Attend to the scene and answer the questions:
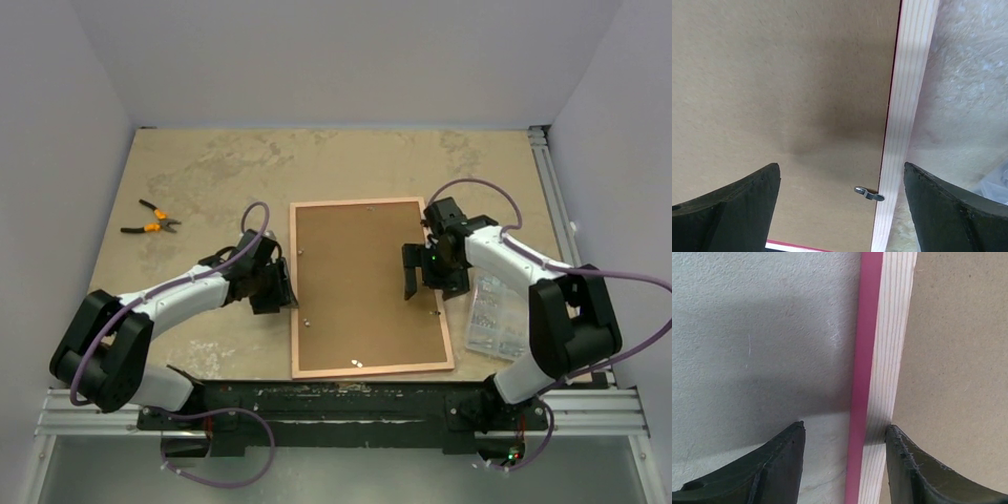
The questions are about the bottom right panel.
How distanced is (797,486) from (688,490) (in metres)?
0.07

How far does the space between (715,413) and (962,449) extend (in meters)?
0.17

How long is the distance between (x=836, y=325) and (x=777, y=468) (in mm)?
66

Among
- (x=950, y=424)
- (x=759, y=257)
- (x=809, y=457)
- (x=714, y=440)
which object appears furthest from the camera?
(x=950, y=424)

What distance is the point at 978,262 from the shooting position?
135 mm

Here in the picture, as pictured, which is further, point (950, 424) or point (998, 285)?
point (950, 424)

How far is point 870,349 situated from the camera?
0.13 meters

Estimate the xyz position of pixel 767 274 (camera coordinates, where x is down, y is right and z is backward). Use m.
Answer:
(-0.039, -0.027, -0.112)

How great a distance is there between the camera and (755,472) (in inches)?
3.32

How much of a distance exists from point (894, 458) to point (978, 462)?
0.493 ft

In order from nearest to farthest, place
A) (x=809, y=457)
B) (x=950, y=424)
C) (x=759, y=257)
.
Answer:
(x=759, y=257), (x=809, y=457), (x=950, y=424)

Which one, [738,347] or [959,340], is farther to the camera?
[959,340]

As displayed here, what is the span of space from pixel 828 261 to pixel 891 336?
4.3 centimetres

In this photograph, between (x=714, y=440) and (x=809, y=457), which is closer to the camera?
(x=714, y=440)

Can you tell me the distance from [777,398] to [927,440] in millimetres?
106

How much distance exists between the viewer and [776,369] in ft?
0.43

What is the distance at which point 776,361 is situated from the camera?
0.13 m

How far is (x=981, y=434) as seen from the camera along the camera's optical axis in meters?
0.21

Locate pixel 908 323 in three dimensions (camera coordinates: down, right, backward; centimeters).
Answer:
(-2.6, 3.3, -13.7)

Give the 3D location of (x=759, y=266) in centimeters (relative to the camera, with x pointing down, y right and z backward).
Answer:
(-4.1, -3.0, -11.0)

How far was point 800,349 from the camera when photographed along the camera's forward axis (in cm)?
13.1

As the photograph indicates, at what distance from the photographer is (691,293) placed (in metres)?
0.11

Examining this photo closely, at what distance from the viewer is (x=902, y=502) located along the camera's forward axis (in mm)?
92
